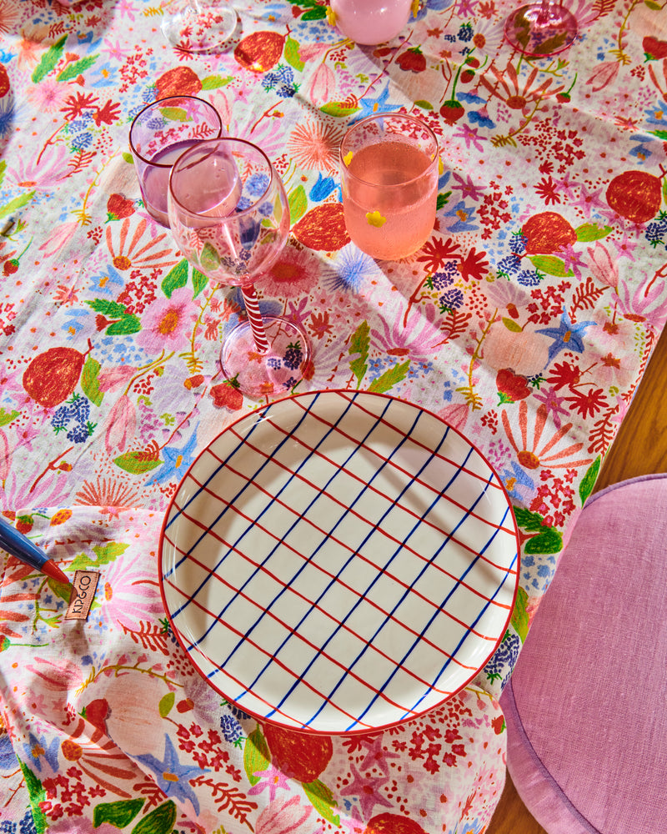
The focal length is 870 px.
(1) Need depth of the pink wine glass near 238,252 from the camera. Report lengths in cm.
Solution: 58.1
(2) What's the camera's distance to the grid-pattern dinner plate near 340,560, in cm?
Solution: 61.1
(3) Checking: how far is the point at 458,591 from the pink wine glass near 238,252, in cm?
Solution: 27.4
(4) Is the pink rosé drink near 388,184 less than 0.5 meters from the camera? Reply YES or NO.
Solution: NO
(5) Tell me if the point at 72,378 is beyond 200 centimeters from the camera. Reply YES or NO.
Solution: NO
